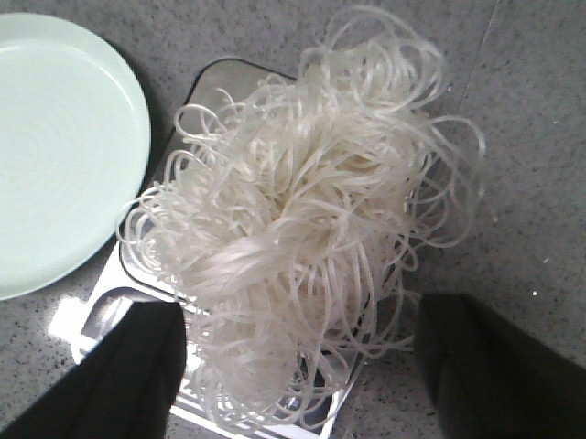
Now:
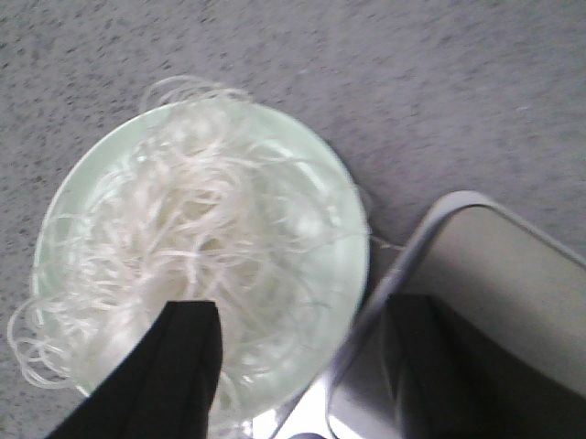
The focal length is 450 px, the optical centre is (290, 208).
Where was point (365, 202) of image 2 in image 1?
[140, 77]
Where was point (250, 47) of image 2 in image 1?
out of view
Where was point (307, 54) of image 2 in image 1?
out of view
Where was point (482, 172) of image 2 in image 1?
[239, 34]
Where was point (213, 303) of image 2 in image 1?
on the gripper
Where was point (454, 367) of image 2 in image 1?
on the gripper
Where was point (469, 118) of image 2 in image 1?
out of view
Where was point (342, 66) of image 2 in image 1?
out of view
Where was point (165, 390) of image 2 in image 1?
on the gripper
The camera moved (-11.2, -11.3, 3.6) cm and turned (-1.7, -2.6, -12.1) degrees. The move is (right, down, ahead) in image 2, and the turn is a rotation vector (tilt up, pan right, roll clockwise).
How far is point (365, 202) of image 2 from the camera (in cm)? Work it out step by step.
Same point in image 1: (140, 77)
Lens distortion: small
With the camera's turn undone = (140, 77) rotated by (1.7, 2.6, 12.1) degrees = (193, 38)
Parallax in x = 193 − 365 = -172 px
Pixels from centre = 193 − 290 = -97 px
Depth = (focal length × move right − pixels from centre × move ahead) ÷ parallax = (450 × (-11.2) − (-97) × 3.6) ÷ (-172) = (-5040 − (-349.2)) ÷ (-172) = -4690.8 ÷ (-172) = 27.3 cm
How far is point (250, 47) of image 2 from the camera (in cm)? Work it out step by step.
Same point in image 1: out of view, so can't triangulate
Depth by eye ≈ 29.6 cm
